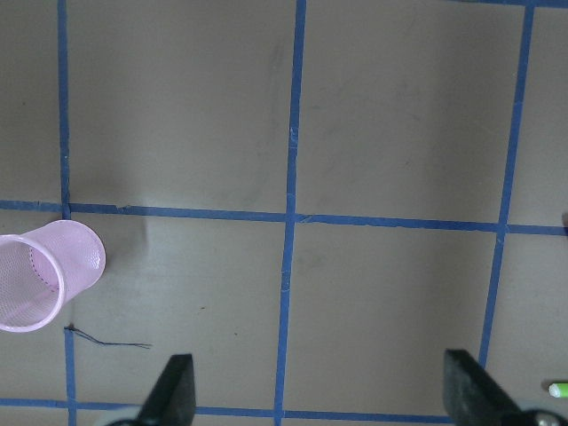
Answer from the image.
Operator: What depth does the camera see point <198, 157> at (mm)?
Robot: The z-distance from the camera to point <198, 157> is 444 mm.
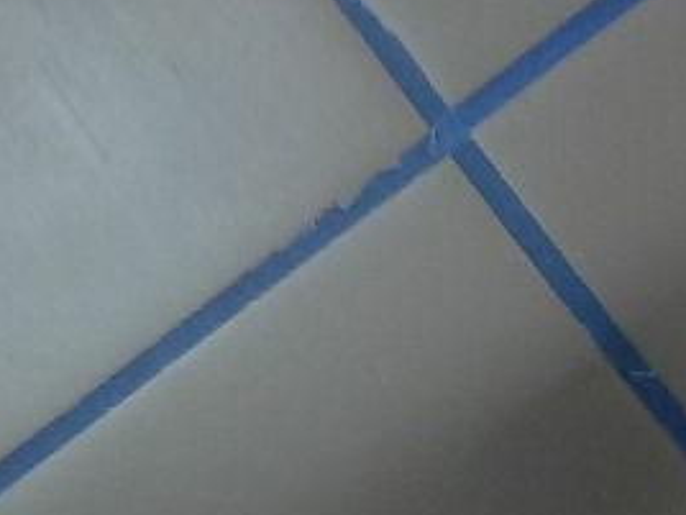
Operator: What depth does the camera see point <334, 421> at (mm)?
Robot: The z-distance from the camera to point <334, 421> is 429 mm.
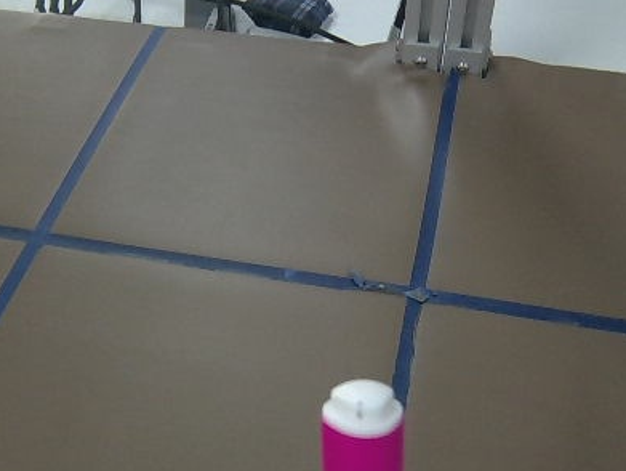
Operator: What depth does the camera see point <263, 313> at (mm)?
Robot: The z-distance from the camera to point <263, 313> is 439 mm.
